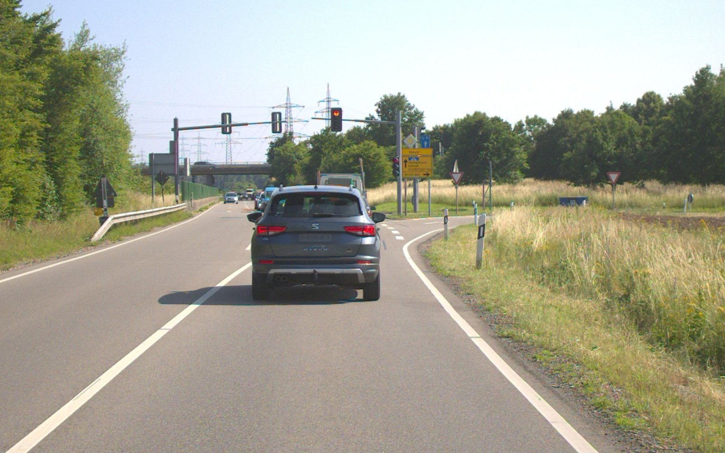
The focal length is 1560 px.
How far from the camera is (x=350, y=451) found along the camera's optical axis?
360 inches

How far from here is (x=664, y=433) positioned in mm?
9949

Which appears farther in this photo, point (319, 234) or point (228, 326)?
point (319, 234)

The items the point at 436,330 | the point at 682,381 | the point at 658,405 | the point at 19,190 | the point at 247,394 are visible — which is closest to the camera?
the point at 658,405

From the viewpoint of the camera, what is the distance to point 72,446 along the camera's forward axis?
30.2 feet

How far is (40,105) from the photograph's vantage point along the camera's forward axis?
159ft

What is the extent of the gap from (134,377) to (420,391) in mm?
2350

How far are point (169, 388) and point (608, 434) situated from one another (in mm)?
3634

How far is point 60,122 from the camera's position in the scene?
5745 centimetres

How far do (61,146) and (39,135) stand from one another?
8.52m

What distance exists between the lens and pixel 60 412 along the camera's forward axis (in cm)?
1058

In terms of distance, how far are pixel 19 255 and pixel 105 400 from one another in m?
22.9

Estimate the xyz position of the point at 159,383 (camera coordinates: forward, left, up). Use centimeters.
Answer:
(1227, 160, -123)

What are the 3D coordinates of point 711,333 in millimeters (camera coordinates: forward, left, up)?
(16292, -3637, -1108)

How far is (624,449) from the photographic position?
9.50 meters

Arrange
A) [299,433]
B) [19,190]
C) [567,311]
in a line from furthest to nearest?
[19,190], [567,311], [299,433]

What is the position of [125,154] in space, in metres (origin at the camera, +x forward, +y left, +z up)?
(70.97, 10.84, 3.30)

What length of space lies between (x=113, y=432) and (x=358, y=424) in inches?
62.2

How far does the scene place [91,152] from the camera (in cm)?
5733

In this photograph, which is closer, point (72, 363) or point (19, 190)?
point (72, 363)

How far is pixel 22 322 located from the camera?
17768mm

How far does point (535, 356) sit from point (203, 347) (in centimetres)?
329

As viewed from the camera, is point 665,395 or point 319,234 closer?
point 665,395
